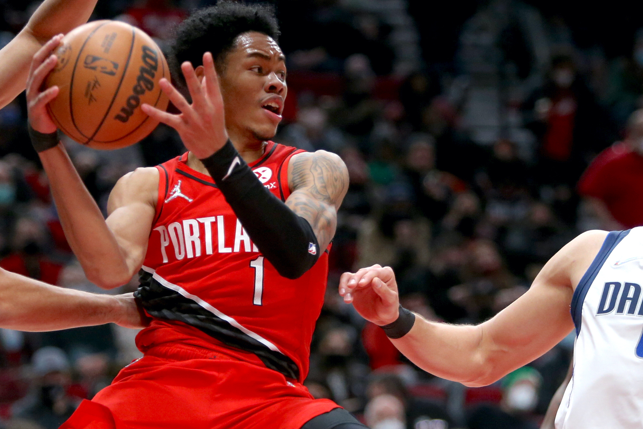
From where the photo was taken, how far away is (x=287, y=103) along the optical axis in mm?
16119

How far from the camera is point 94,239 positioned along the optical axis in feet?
14.3

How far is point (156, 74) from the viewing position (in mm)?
4378

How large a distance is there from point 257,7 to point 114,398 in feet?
4.87

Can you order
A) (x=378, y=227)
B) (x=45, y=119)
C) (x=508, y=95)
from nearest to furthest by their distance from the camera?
(x=45, y=119) < (x=378, y=227) < (x=508, y=95)

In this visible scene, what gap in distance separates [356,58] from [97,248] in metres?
12.3

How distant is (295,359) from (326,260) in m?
0.36

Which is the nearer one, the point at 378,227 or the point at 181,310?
the point at 181,310

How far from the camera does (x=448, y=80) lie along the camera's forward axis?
18.0 metres

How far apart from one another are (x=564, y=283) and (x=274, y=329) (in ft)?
3.27

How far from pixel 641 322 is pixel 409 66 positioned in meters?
13.7

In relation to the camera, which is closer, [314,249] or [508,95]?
[314,249]

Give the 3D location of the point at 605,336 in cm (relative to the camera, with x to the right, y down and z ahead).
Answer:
(89, 38, 439)

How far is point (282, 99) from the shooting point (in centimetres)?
495

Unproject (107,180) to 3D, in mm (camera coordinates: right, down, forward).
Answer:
(-2036, -323, 13309)

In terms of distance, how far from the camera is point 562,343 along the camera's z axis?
12493 millimetres

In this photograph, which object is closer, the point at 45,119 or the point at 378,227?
the point at 45,119

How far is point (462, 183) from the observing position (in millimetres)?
15374

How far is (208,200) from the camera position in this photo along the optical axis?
189 inches

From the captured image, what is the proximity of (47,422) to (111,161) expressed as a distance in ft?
13.4

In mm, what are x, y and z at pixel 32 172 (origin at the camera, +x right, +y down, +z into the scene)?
(-2829, -413, 13688)

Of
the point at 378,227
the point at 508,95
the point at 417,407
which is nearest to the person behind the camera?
the point at 417,407

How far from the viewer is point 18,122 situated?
569 inches
